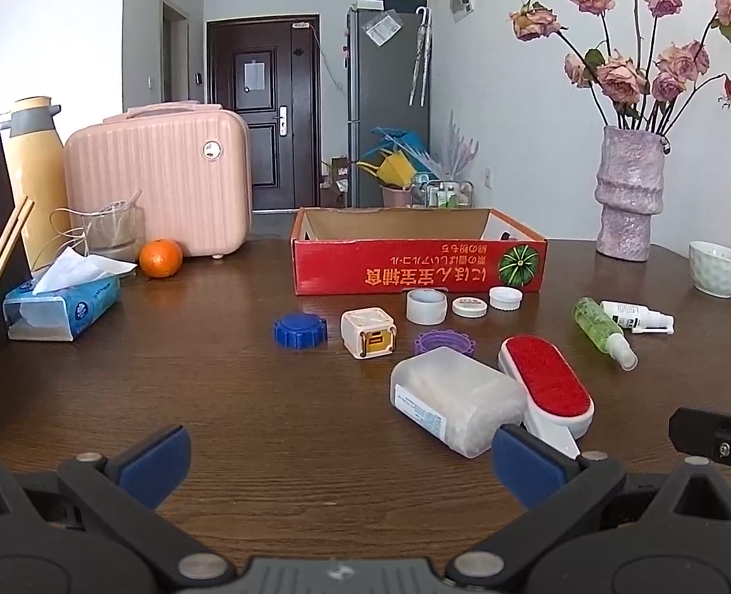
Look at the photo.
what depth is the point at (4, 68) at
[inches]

86.0

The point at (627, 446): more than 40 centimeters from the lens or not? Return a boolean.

false

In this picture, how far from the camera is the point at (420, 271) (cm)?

58.4

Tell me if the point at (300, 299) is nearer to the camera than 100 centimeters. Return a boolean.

true

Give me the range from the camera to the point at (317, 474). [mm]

289

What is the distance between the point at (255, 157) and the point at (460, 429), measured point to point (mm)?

4885

